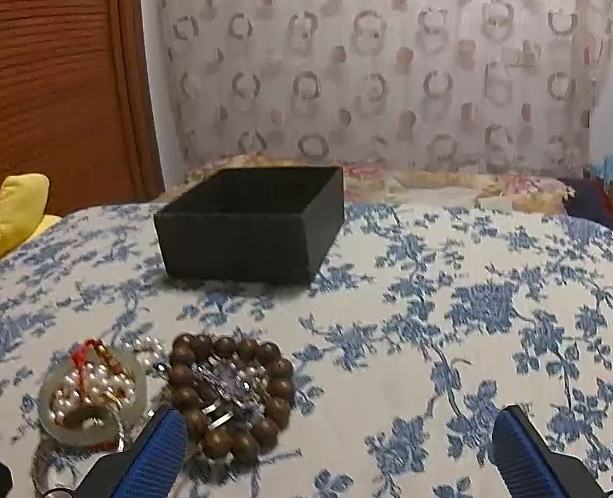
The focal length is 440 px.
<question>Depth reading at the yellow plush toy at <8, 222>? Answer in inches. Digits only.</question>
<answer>25.2</answer>
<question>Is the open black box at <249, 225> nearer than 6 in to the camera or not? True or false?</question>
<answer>False.</answer>
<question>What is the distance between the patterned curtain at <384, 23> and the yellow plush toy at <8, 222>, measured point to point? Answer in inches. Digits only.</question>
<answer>72.9</answer>
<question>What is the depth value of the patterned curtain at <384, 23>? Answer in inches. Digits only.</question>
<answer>74.9</answer>
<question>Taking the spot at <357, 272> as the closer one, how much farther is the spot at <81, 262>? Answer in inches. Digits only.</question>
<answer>2.9</answer>
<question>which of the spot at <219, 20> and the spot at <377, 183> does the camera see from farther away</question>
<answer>spot at <219, 20></answer>
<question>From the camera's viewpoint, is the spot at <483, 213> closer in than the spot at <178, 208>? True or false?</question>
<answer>False.</answer>
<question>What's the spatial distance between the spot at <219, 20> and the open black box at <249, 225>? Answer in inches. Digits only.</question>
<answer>84.7</answer>
